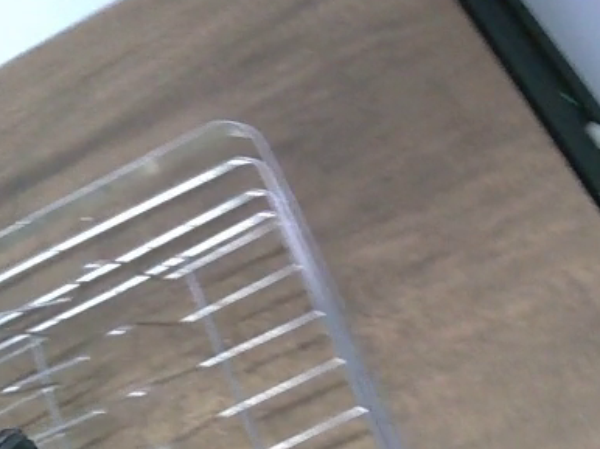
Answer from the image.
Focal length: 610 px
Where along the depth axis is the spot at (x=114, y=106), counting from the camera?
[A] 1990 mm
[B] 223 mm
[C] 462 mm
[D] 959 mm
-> [C]
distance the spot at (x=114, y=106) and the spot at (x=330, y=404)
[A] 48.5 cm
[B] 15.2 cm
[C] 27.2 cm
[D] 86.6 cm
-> [C]
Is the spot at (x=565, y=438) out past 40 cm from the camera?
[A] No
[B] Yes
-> [A]
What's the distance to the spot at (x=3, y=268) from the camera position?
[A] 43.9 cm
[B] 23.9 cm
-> [A]
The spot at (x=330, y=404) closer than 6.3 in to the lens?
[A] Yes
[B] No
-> [B]
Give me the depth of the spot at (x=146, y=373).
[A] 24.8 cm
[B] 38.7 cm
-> [B]
